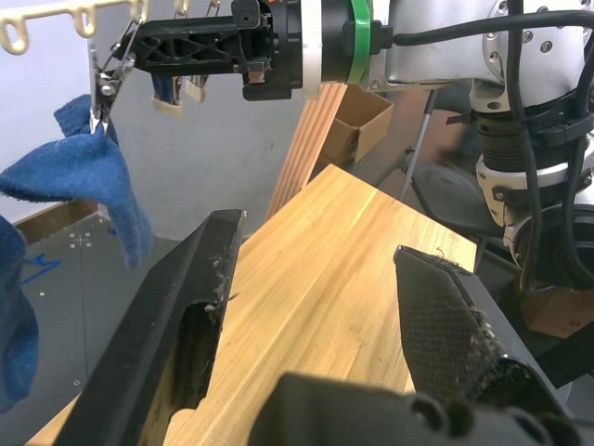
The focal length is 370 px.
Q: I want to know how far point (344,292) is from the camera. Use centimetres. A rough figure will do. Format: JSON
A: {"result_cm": 47}
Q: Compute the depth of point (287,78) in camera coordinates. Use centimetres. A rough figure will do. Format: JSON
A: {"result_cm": 19}
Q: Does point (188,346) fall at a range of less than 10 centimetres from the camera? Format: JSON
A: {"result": true}
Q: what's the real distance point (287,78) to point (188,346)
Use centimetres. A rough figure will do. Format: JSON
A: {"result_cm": 16}
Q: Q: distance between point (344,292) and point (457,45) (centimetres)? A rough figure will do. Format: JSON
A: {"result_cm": 34}
